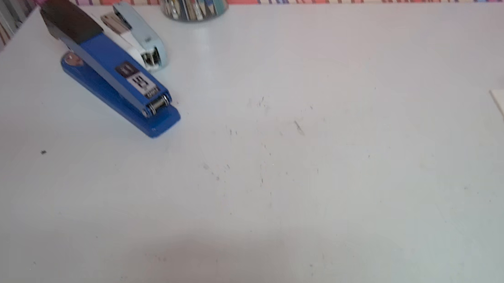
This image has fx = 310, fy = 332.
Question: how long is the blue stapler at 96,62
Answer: 0.148 meters

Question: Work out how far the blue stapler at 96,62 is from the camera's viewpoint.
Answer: 0.247 meters

